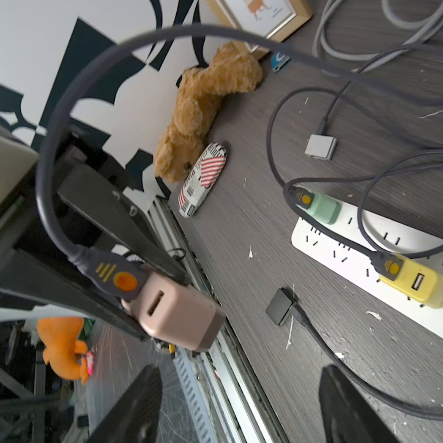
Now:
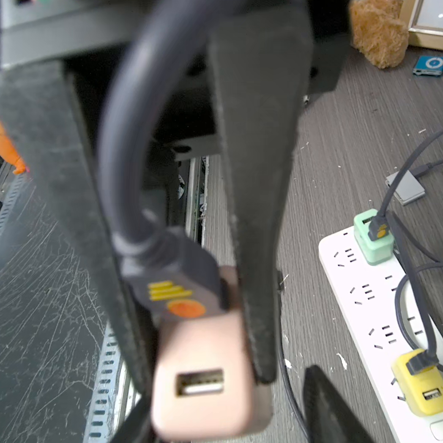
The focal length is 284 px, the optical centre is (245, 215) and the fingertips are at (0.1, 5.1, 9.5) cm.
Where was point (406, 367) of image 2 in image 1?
[389, 278]
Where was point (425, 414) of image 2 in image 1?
[429, 301]
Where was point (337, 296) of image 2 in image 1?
[330, 267]
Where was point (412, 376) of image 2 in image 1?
[397, 282]
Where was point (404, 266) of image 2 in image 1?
[356, 202]
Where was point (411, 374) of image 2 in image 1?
[394, 280]
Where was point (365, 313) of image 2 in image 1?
[355, 262]
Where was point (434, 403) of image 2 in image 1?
[424, 287]
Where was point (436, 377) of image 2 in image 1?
[410, 266]
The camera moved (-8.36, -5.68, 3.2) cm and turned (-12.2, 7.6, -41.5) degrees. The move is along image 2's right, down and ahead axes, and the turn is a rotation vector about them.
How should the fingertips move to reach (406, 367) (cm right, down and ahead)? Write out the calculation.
Same point in image 1: (389, 278)
Lens distortion: small
Without the rotation = (389, 278) rotated by (12.2, -7.6, 41.5) degrees = (292, 279)
Disparity in x = 292 - 406 = -114 px
Pixels from centre = 292 - 245 = 47 px
Depth = (focal length · move right - pixels from centre · move ahead) / disparity = (284 · (-8.36) - 47 · 3.2) / (-114) = (-2374.24 - 150.4) / (-114) = -2524.64 / (-114) = 22.1 cm
Right of the camera ≈ 12.6 cm
Down from the camera ≈ 11.0 cm
From the fingertips = (right, down, depth) - fingertips = (12.6, 11.0, 22.1) - (0.1, 5.1, 9.5) = (12.5, 5.9, 12.6) cm
Between the fingers? no
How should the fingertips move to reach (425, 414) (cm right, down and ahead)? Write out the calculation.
Same point in image 1: (429, 301)
Lens distortion: small
Without the rotation = (429, 301) rotated by (12.2, -7.6, 41.5) degrees = (303, 314)
Disparity in x = 303 - 425 = -122 px
Pixels from centre = 303 - 245 = 58 px
Depth = (focal length · move right - pixels from centre · move ahead) / disparity = (284 · (-8.36) - 58 · 3.2) / (-122) = (-2374.24 - 185.6) / (-122) = -2559.84 / (-122) = 21.0 cm
Right of the camera ≈ 13.4 cm
Down from the camera ≈ 13.7 cm
From the fingertips = (right, down, depth) - fingertips = (13.4, 13.7, 21.0) - (0.1, 5.1, 9.5) = (13.3, 8.6, 11.5) cm
Between the fingers? no
